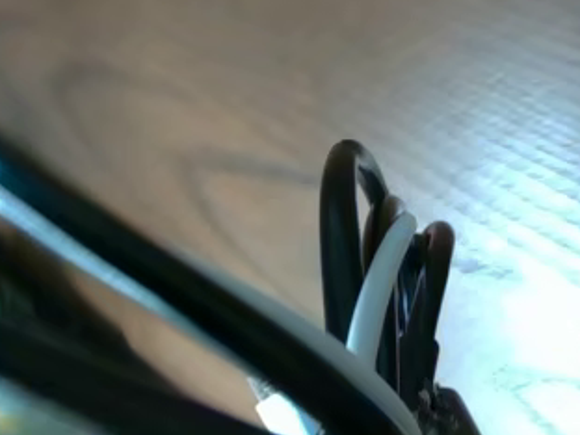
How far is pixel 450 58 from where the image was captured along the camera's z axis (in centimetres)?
20.6

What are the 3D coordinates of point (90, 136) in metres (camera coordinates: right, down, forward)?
(-0.116, -0.048, 0.380)

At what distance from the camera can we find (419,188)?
23.3 centimetres

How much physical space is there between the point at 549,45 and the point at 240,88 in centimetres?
14.3

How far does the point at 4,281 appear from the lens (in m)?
0.485

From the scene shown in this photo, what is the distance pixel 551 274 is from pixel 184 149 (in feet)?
0.643

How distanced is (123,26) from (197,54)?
55 millimetres

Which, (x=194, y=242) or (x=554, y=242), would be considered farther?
(x=194, y=242)

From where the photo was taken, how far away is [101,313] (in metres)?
0.457

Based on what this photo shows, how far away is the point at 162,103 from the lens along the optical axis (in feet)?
1.061

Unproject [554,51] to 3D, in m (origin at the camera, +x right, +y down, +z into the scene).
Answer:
(0.084, -0.053, 0.181)

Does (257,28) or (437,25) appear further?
(257,28)

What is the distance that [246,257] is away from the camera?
320 mm

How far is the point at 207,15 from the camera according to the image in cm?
28.0

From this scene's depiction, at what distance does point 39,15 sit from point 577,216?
0.320m

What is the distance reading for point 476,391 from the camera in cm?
24.6

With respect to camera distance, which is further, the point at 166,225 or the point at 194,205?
the point at 166,225

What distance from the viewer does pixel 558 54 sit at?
0.181 m

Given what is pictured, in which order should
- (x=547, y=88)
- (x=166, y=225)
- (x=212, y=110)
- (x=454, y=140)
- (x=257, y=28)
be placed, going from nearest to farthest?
(x=547, y=88) → (x=454, y=140) → (x=257, y=28) → (x=212, y=110) → (x=166, y=225)

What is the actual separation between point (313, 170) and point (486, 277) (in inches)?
3.52

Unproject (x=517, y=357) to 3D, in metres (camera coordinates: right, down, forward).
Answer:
(0.090, 0.055, 0.226)

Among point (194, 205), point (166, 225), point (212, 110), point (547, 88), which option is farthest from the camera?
point (166, 225)

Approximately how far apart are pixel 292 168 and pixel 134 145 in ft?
0.386
